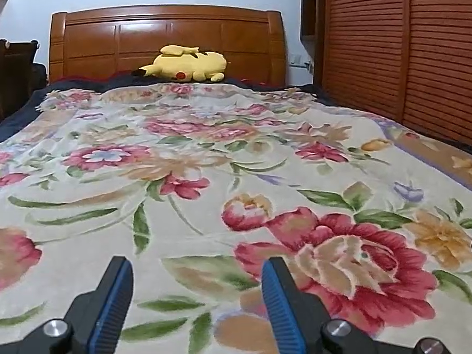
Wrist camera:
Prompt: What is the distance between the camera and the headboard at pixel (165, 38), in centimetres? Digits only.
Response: 184.4

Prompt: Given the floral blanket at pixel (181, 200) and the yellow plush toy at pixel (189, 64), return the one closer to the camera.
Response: floral blanket

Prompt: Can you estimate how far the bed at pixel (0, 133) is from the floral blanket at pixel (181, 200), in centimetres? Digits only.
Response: 80.7

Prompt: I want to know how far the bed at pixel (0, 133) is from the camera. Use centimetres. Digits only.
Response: 97.6

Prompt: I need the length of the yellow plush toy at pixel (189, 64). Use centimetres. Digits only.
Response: 40.0

